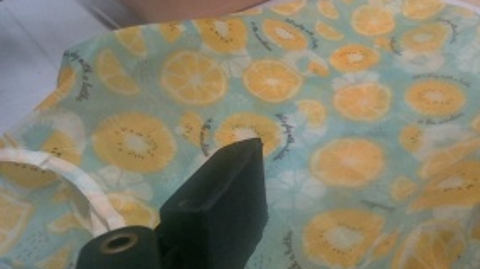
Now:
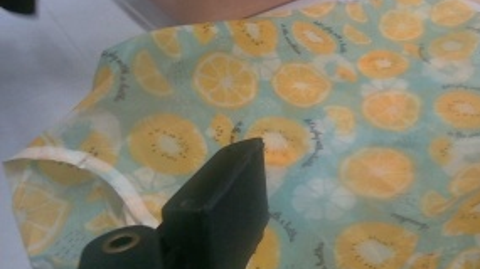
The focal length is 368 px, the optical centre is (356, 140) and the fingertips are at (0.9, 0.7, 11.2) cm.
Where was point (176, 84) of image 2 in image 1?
[142, 83]
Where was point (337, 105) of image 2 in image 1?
[309, 98]
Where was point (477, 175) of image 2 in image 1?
[445, 159]
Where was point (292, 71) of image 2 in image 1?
[263, 67]
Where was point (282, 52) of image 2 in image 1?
[252, 50]
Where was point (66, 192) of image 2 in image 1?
[29, 195]
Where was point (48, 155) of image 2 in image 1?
[8, 157]
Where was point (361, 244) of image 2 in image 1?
[329, 231]
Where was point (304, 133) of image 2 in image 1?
[275, 127]
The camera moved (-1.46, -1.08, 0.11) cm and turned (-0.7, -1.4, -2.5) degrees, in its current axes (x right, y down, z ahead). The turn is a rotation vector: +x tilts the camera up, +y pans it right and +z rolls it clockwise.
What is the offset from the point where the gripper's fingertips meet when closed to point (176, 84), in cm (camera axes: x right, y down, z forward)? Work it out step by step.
Match in image 1: (142, 83)
Lens distortion: small
Without the rotation = (142, 83) rotated by (0.7, 1.4, 2.5) degrees = (156, 70)
Shift in x = 156 - 176 = -20 px
Pixels from centre = 156 - 356 = -200 px
Depth = (focal length · move right - pixels from centre · move ahead) / shift = (368 · (-1.46) - (-200) · 0.11) / (-20) = (-537.28 - (-22)) / (-20) = -515.28 / (-20) = 25.8 cm
Right of the camera ≈ -12.8 cm
Down from the camera ≈ -4.0 cm
Offset = (right, down, depth) - fingertips = (-12.8, -4.0, 25.8) - (0.9, 0.7, 11.2) = (-13.7, -4.7, 14.6) cm
Would closing now pinch that exact spot? no
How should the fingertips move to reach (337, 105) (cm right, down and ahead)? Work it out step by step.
Match in image 1: (309, 98)
Lens distortion: small
Without the rotation = (309, 98) rotated by (0.7, 1.4, 2.5) degrees = (320, 92)
Shift in x = 320 - 337 = -17 px
Pixels from centre = 320 - 356 = -36 px
Depth = (focal length · move right - pixels from centre · move ahead) / shift = (368 · (-1.46) - (-36) · 0.11) / (-17) = (-537.28 - (-3.96)) / (-17) = -533.32 / (-17) = 31.4 cm
Right of the camera = (x - centre x) · depth / focal length = (337 - 356) · 31.4 / 368 = -1.6 cm
Down from the camera = (y - centre y) · depth / focal length = (105 - 140) · 31.4 / 368 = -3.0 cm
Offset = (right, down, depth) - fingertips = (-1.6, -3.0, 31.4) - (0.9, 0.7, 11.2) = (-2.5, -3.7, 20.2) cm
Would closing now pinch that exact spot? no
